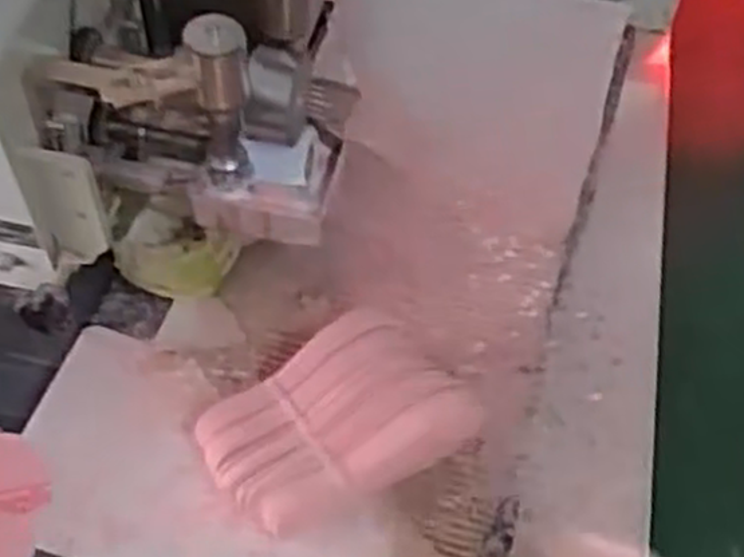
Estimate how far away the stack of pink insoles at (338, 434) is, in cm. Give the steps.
Edges: (231, 501), (431, 360)
Actual size ≈ 14.8 cm
Apparent size = √((431 - 231)² + (501 - 360)²) = 245 px
Focal length ≈ 1050 px
Distance from the camera = focal length × actual size / apparent size = 1050 × 14.8 / 245 = 63.4 cm
